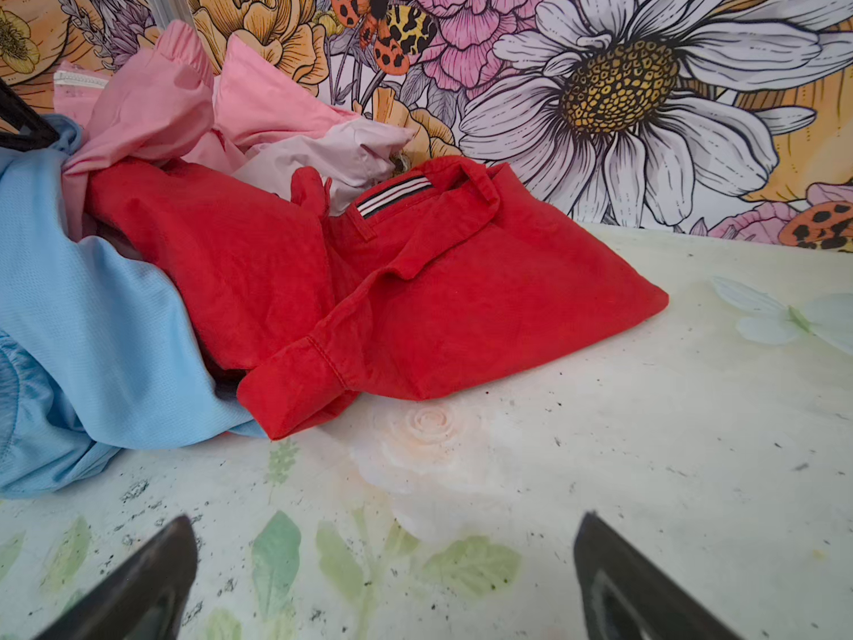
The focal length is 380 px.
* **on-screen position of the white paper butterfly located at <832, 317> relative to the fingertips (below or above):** Above.
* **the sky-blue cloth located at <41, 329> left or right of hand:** Left.
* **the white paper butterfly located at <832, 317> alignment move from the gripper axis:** Right 36.1 cm; down 4.8 cm.
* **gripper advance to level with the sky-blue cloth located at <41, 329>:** 13.2 cm.
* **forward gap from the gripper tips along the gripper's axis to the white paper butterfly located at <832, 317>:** 20.8 cm.
